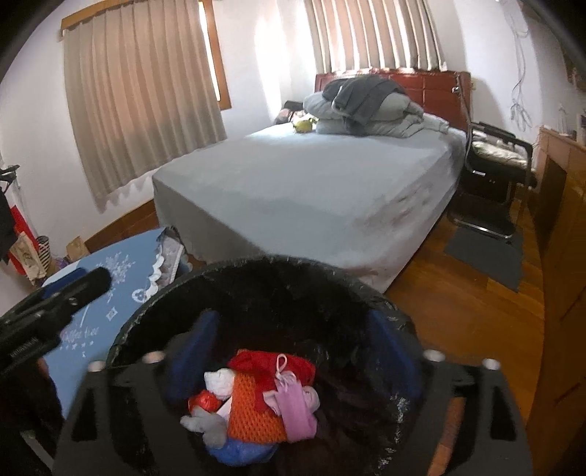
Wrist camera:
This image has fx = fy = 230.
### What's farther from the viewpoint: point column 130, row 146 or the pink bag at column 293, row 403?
Point column 130, row 146 is further away.

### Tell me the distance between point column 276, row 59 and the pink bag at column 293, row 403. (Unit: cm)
Just about 338.2 centimeters.

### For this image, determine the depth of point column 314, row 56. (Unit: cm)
About 189.6 centimeters from the camera.

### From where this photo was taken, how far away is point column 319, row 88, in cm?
That's 221.4 centimeters.

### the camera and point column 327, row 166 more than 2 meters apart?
No.

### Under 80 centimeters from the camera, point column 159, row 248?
Yes.

